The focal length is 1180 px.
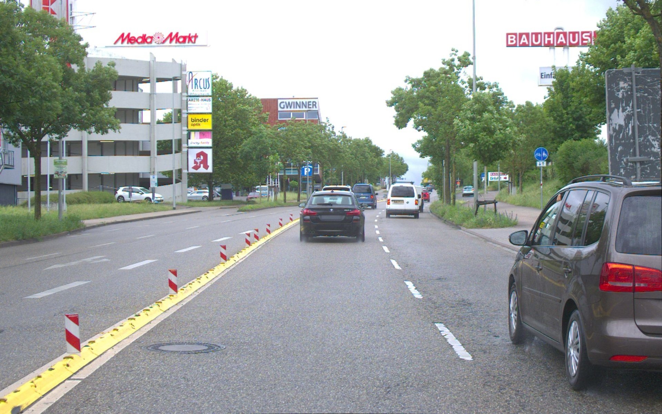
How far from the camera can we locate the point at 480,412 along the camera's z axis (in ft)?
26.6

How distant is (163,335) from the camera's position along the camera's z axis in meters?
12.2

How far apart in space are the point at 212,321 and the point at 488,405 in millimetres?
5677

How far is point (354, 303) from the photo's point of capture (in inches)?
619

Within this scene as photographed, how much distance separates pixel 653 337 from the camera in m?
7.64

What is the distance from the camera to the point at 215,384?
9211mm

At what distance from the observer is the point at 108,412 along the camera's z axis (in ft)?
26.3

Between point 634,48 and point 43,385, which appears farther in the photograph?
point 634,48

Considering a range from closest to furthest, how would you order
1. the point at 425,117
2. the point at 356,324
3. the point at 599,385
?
the point at 599,385, the point at 356,324, the point at 425,117

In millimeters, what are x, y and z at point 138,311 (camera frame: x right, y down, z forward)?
(-2405, 1356, 14930)

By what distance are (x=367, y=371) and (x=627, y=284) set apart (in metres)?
2.79

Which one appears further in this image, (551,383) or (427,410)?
(551,383)

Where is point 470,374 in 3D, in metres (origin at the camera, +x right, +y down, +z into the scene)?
(1.17, 1.41, 9.77)

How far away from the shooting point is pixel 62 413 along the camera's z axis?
26.1ft

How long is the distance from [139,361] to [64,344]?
165 cm

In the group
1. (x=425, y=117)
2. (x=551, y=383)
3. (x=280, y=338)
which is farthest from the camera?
(x=425, y=117)

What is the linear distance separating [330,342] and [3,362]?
3.16m

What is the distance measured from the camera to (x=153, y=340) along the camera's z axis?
11867mm

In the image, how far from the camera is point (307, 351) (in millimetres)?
11092

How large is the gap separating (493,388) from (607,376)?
1.21 meters

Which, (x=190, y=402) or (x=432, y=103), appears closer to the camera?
(x=190, y=402)

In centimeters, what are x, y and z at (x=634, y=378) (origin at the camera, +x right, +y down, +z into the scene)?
(198, 113, 764)

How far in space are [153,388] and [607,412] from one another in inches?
132
